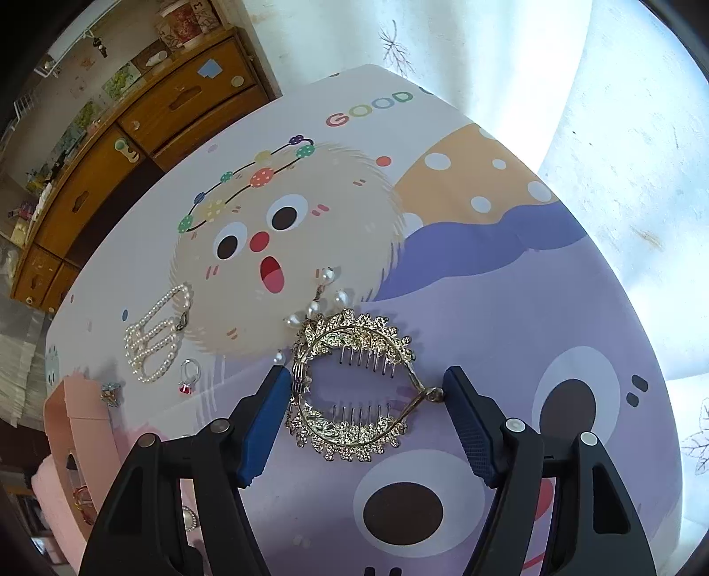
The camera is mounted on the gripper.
1. Estimate the camera's range to pixel [189, 151].
Somewhere near 53.0 cm.
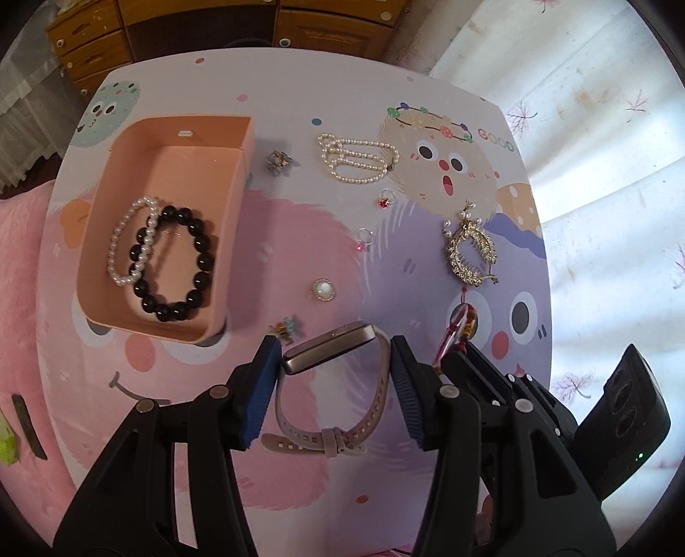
2. Estimate the camera's range to pixel [515, 120].
Somewhere near 32.9 cm.
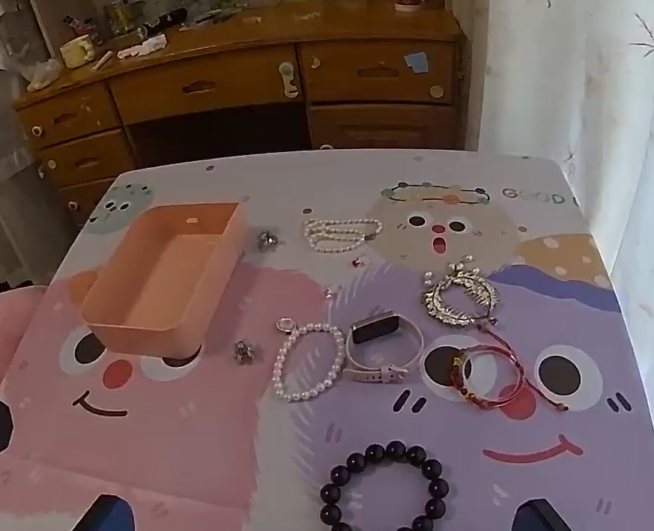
3. Estimate the camera's range to pixel [100, 91].
Somewhere near 107.8 cm.
